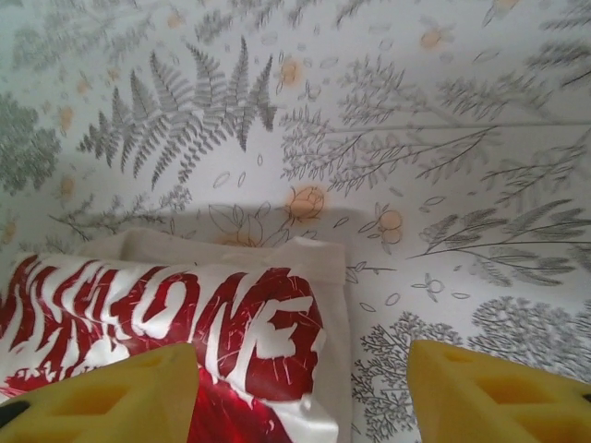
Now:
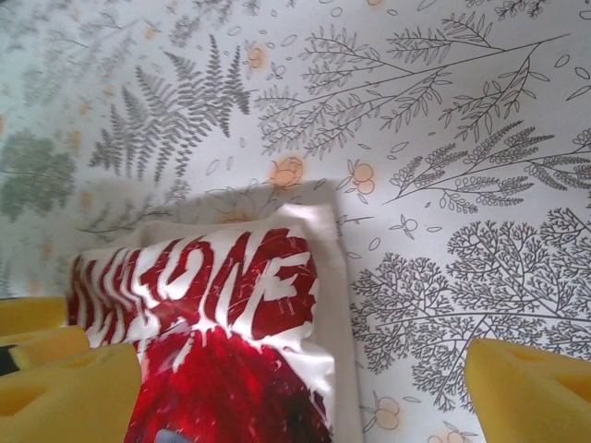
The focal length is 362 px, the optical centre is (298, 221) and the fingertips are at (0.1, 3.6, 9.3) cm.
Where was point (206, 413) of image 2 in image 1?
out of view
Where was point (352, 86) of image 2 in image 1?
[391, 126]
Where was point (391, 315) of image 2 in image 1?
[400, 380]
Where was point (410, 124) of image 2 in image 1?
[450, 178]
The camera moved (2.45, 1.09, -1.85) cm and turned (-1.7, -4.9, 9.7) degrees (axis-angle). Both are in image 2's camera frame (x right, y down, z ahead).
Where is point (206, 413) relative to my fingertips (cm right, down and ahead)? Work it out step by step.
Match in image 1: out of view, so can't triangulate
Depth by eye ≈ 15.9 cm
Right of the camera = (x − centre x) × depth / focal length = (206 − 298) × 15.9 / 362 = -4.0 cm
Down from the camera = (y − centre y) × depth / focal length = (413 − 221) × 15.9 / 362 = 8.4 cm
Offset = (right, down, depth) − fingertips = (-4.0, 8.4, 15.9) − (0.1, 3.6, 9.3) = (-4.1, 4.8, 6.6) cm
Is that point where the fingertips would close? no
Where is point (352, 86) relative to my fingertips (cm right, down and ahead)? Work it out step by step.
Match in image 1: (391, 126)
Lens distortion: small
Without the rotation = (391, 126) rotated by (1.7, 4.9, -9.7) degrees = (407, 94)
Shift in x = 407 − 352 = 55 px
Pixels from centre = 407 − 298 = 109 px
Depth = (focal length × move right − pixels from centre × move ahead) / shift = (362 × 2.45 − 109 × (-1.85)) / 55 = (886.9 − (-201.65)) / 55 = 1088.55 / 55 = 19.8 cm
Right of the camera = (x − centre x) × depth / focal length = (352 − 298) × 19.8 / 362 = 3.0 cm
Down from the camera = (y − centre y) × depth / focal length = (86 − 221) × 19.8 / 362 = -7.4 cm
Offset = (right, down, depth) − fingertips = (3.0, -7.4, 19.8) − (0.1, 3.6, 9.3) = (2.9, -11.0, 10.5) cm
Is that point where the fingertips would close? no
